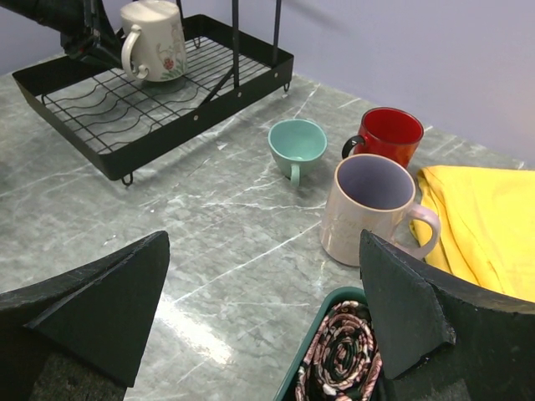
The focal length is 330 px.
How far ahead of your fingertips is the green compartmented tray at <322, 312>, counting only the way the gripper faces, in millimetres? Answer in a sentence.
The forward distance from the fingertips along the gripper's pointing direction to the green compartmented tray at <322, 312> is 28 millimetres.
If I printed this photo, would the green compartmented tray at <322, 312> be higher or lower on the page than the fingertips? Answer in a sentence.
The green compartmented tray at <322, 312> is lower in the photo.
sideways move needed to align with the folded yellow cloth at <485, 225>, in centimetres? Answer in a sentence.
The left/right displacement of the folded yellow cloth at <485, 225> relative to the tool tip is 28.0 centimetres right.
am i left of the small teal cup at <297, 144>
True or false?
True.
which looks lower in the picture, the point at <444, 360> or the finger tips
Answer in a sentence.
In the picture, the point at <444, 360> appears lower than the finger tips.
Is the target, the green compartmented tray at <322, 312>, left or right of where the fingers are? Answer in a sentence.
To grasp the green compartmented tray at <322, 312>, the jaws have to slide right.
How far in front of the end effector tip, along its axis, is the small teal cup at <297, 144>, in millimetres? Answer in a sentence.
The forward offset of the small teal cup at <297, 144> from the gripper's fingertips along the tool axis is 320 millimetres.
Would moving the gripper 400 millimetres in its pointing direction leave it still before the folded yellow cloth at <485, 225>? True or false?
False.
